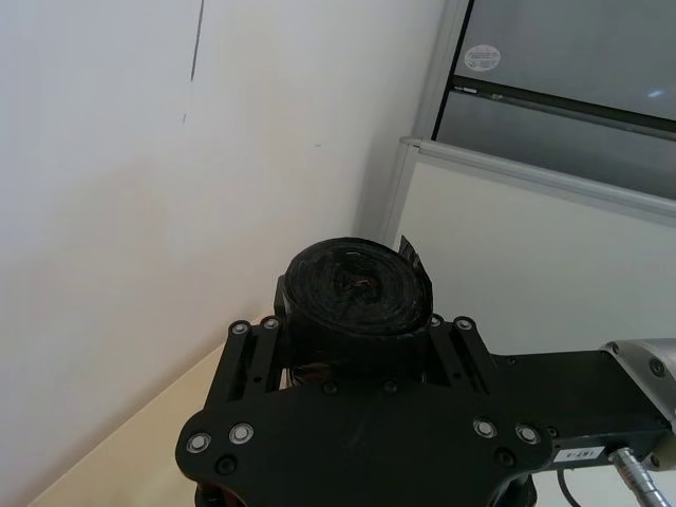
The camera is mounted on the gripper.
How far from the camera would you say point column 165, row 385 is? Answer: Close to 36.1 centimeters.
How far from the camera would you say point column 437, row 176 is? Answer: Close to 74.3 centimeters.
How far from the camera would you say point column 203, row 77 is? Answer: Close to 27.1 centimeters.
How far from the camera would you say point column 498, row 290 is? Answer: Close to 76.8 centimeters.
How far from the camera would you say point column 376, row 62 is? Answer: Close to 53.8 centimeters.
